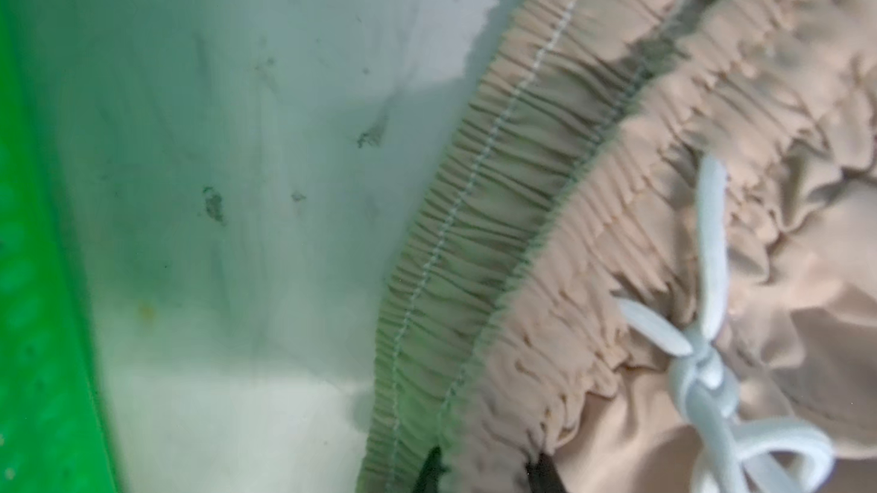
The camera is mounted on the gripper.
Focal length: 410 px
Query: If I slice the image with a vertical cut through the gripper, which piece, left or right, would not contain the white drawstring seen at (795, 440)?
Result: Left
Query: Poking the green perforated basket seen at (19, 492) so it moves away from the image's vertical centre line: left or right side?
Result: Right
